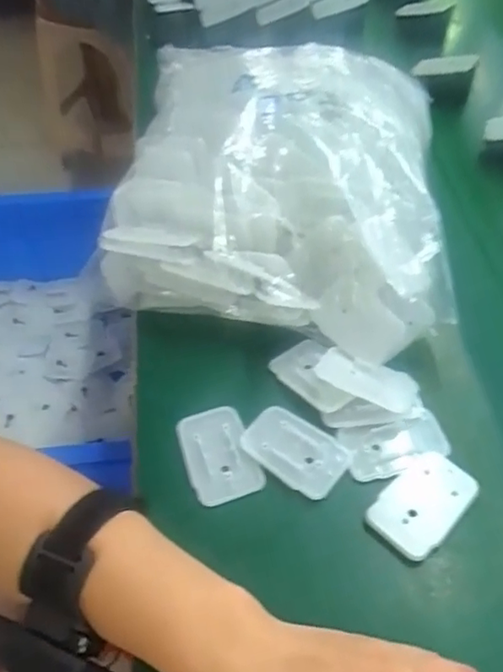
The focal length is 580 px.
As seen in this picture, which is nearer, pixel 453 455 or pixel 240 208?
pixel 453 455

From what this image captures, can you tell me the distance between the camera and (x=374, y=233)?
16.44 inches

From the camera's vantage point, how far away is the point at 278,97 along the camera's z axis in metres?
0.462

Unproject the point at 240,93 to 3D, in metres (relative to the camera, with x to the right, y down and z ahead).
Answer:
(-0.008, -0.191, 0.476)

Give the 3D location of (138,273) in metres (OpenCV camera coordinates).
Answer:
(-0.081, -0.044, 0.432)

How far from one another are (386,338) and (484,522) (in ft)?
0.455

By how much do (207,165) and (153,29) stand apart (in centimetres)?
41.2

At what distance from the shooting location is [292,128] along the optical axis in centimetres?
43.6

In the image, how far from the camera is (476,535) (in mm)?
337

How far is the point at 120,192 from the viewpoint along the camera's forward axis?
0.446 meters

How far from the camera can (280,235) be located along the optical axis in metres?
0.437

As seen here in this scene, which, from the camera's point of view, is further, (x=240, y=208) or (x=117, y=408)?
(x=117, y=408)

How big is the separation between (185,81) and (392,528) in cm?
40.0

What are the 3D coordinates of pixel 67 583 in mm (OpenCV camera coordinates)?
(-89, 120, 280)

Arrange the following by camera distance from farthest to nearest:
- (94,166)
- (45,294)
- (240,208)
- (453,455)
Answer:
(94,166)
(45,294)
(240,208)
(453,455)

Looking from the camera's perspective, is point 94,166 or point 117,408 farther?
point 94,166

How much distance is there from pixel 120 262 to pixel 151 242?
28 mm

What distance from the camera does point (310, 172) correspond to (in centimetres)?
43.2

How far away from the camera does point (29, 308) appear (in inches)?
29.92

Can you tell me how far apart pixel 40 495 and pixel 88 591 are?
0.058 meters

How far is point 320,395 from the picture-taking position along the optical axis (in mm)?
394

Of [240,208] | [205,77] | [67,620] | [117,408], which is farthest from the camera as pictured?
[117,408]
